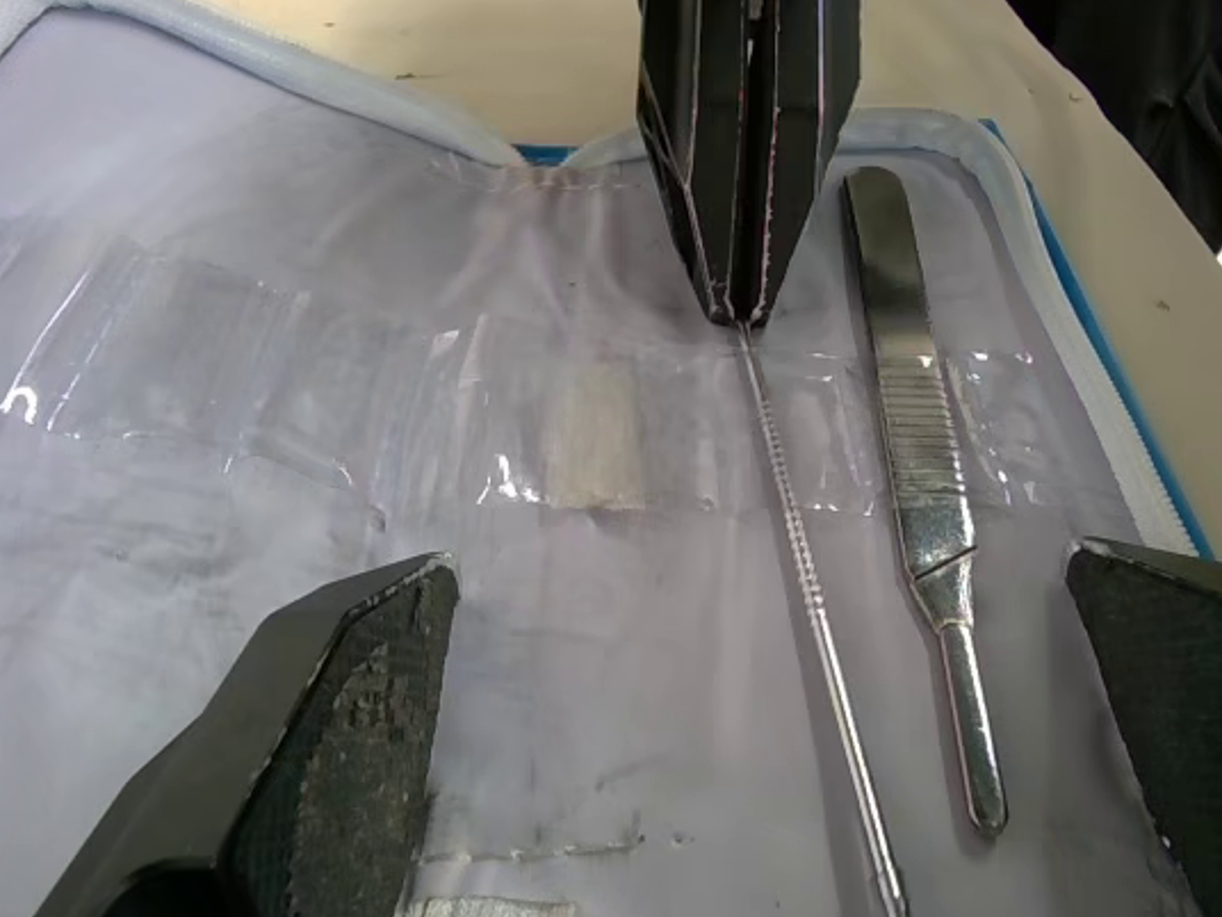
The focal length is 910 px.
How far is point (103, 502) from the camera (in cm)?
9.8
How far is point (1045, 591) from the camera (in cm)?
10.2
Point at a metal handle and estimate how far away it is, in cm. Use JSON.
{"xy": [958, 648], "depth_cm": 9.7}
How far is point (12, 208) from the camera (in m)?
0.130
